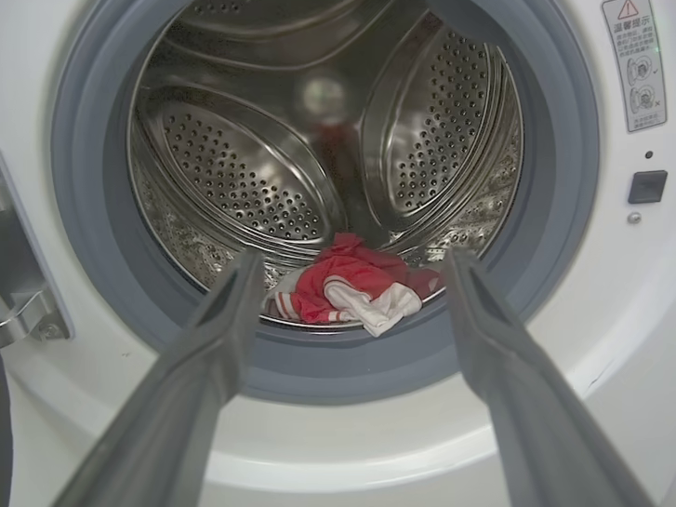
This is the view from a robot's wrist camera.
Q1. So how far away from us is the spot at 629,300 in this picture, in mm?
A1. 334 millimetres

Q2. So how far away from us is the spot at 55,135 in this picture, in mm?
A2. 266 millimetres

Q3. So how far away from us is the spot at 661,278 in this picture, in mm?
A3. 318 millimetres

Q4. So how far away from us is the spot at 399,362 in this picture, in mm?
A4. 370 millimetres

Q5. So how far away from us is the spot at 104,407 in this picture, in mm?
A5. 368 millimetres

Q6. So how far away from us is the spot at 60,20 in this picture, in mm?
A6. 237 millimetres

